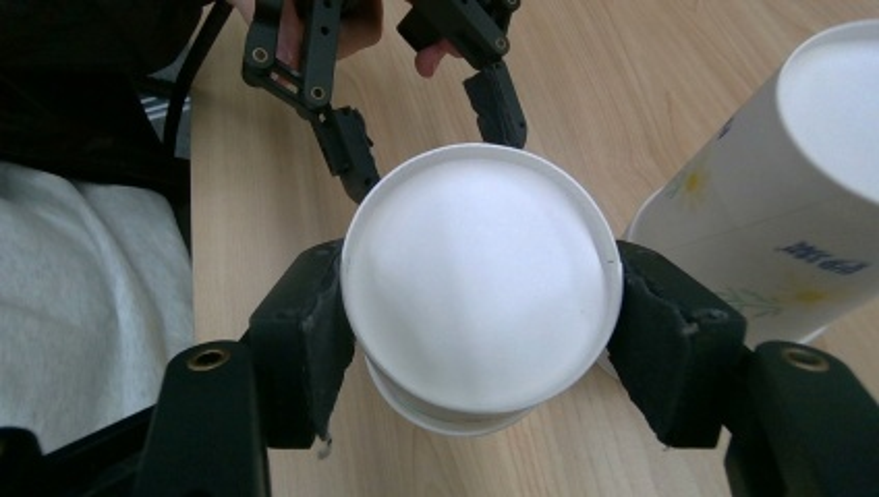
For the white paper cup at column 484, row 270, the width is 5.3 centimeters.
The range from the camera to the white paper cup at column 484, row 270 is 8.7 centimeters.
